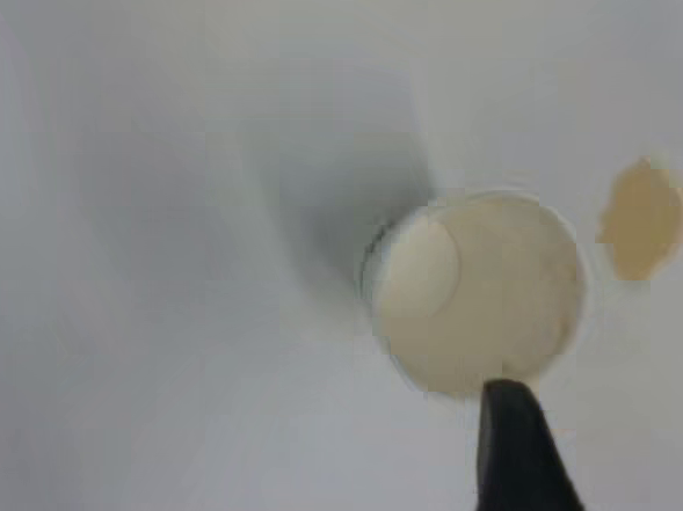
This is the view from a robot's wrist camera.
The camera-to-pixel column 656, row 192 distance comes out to 41.0 centimeters.
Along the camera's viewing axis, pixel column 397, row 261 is 38.2 centimeters out.
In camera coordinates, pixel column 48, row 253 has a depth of 35.2 centimeters.
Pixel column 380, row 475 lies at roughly 39.7 centimeters from the camera.
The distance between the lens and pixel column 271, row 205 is 37.0 centimeters.
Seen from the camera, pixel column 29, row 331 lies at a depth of 35.5 centimeters.
